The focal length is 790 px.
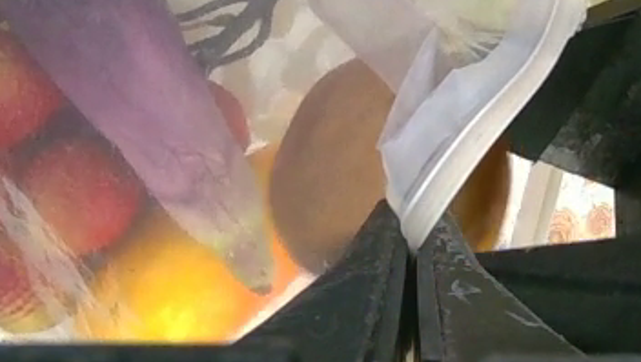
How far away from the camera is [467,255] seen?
11.2 centimetres

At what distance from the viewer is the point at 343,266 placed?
108 millimetres

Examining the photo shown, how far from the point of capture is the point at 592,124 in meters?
0.23

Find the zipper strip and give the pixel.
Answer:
(467, 124)

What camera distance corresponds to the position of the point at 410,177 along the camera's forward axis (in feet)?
0.40

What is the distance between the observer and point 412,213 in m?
0.12

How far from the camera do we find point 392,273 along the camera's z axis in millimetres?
104

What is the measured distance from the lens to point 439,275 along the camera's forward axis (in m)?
0.10

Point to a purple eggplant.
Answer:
(84, 17)
